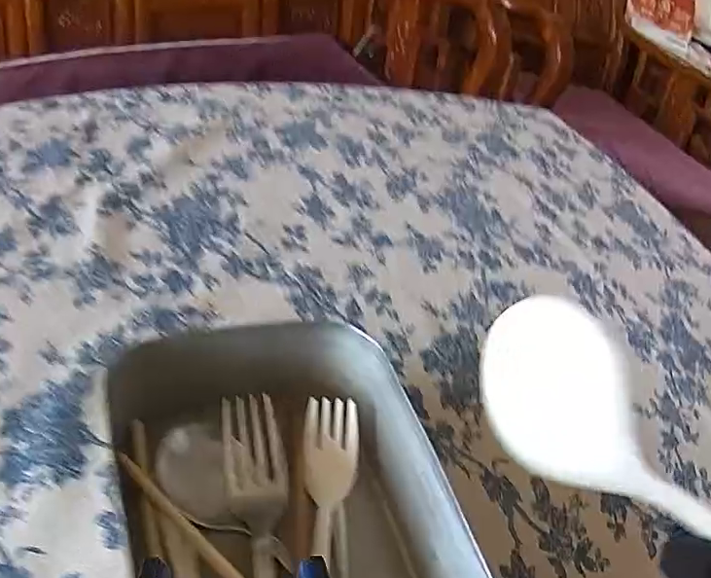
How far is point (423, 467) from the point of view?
23.2 centimetres

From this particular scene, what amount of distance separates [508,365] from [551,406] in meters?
0.018

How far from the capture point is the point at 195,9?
114.6 cm

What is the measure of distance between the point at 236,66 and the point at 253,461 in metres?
0.949

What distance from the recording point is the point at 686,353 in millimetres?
434

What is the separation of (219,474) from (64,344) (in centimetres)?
13.1

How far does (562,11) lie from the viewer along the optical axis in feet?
4.762

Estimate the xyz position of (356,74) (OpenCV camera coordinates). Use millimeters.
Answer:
(16, -410, 1094)

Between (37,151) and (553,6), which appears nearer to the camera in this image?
(37,151)

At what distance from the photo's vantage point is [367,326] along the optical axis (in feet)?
1.187

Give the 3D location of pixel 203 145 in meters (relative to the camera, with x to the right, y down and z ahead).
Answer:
(-0.129, -0.131, 0.513)

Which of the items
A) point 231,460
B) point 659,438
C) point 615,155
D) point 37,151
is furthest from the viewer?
point 615,155

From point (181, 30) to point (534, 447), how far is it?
122.3 centimetres

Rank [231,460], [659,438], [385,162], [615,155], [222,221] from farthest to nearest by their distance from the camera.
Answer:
[615,155] → [385,162] → [222,221] → [659,438] → [231,460]

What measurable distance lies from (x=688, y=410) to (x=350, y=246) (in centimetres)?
27.0

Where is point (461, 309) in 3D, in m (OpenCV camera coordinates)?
(0.071, 0.012, 0.397)

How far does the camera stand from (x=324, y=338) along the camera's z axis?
27.3 cm

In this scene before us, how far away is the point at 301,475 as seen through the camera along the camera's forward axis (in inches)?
10.27

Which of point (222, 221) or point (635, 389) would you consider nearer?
point (635, 389)

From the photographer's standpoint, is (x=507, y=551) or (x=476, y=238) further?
(x=476, y=238)

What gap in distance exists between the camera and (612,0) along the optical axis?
1488 mm

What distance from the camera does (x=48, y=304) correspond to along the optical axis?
1.057ft
